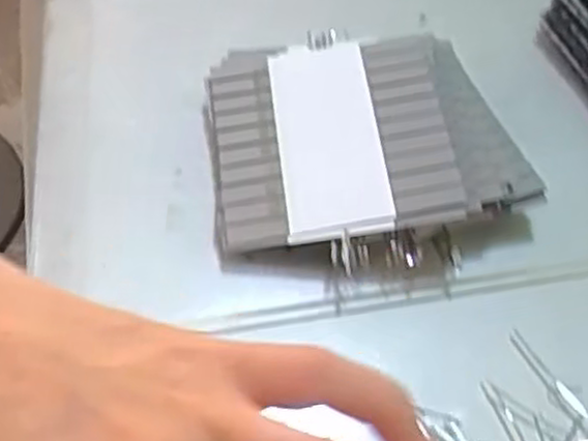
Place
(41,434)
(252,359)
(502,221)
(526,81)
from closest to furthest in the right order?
1. (41,434)
2. (252,359)
3. (502,221)
4. (526,81)

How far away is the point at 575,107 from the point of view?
0.312 m

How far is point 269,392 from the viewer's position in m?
0.187

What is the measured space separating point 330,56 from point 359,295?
96 millimetres

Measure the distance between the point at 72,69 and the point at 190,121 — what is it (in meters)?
0.062

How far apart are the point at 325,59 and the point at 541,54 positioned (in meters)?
0.099

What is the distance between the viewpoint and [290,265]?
256 mm

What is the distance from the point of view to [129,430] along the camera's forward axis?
0.169m

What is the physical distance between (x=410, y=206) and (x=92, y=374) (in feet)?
0.379

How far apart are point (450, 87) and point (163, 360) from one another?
0.493ft

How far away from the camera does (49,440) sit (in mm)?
167

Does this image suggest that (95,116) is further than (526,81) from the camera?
Yes

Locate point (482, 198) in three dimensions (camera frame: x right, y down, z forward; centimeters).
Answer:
(6.1, -0.7, 25.3)

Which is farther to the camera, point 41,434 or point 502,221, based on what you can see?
point 502,221

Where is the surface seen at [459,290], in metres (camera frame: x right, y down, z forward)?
(0.055, 0.023, 0.260)

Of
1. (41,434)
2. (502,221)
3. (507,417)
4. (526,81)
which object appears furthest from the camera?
(526,81)

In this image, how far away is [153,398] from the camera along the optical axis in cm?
17.8

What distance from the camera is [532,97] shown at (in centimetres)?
32.2

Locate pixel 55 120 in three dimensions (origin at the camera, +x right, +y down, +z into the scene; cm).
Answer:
(-11.9, -5.0, 38.8)

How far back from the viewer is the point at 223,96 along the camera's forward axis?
285 millimetres

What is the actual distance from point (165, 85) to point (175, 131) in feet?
0.096

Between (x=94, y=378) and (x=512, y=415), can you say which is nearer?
(x=94, y=378)

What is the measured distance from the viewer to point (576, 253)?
0.270 m
